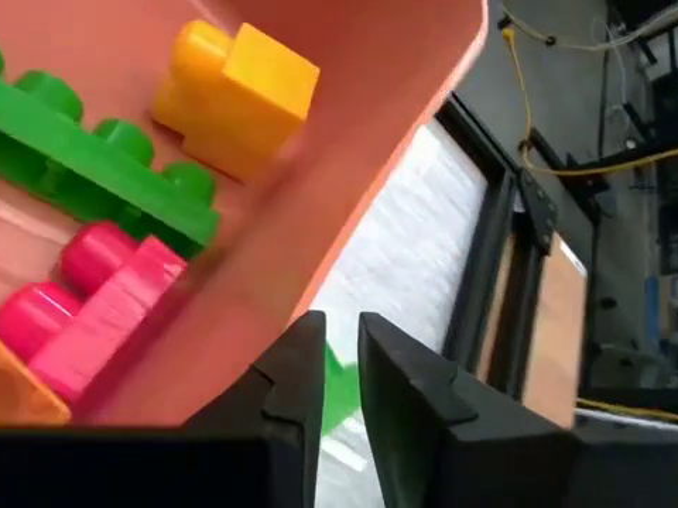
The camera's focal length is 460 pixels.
What distance separates the spot at pixel (358, 281) from the camera, in m? Just the number.
0.29
Depth estimate for the spot at pixel (571, 198), please. Use m. Just the number.
2.87
Of the spot at pixel (591, 86) and the spot at pixel (593, 189), which one is farther from the camera?
spot at pixel (591, 86)
